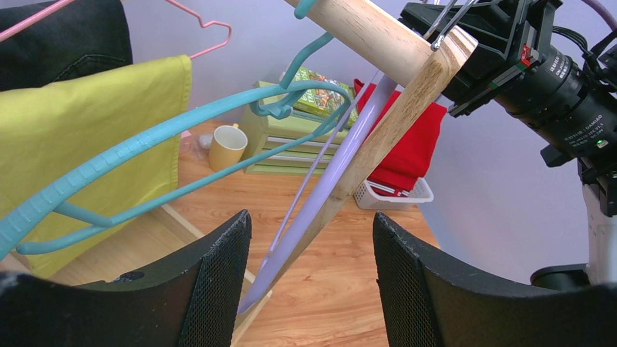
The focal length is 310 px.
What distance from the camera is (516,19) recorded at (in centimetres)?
23.5

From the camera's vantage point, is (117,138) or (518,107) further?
(117,138)

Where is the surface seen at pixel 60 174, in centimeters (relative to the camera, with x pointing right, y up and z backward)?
(-26.1, 0.2, -32.0)

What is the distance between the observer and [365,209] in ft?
3.10

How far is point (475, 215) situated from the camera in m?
0.95

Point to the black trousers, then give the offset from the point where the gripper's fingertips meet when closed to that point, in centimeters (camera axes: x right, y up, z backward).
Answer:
(65, 35), offset (-27.0, 17.3, -19.0)

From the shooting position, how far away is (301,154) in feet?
2.83

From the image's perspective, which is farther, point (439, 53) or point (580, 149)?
point (580, 149)

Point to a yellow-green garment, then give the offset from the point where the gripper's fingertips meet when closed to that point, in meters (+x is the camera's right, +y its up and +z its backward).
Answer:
[86, 130], offset (-0.234, 0.067, -0.172)

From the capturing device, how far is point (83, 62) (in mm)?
364

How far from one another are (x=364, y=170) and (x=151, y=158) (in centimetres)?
36.9

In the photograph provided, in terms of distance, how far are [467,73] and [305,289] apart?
1.888 ft

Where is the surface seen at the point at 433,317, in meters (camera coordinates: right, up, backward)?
(0.029, -0.033, -0.074)

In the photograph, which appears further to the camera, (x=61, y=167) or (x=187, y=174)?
(x=187, y=174)

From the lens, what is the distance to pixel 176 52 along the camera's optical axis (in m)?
0.74

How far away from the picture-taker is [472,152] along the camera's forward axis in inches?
38.27

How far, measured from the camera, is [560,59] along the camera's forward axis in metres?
0.24

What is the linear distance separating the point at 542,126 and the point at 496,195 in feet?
2.36

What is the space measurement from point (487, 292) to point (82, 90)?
1.239 ft
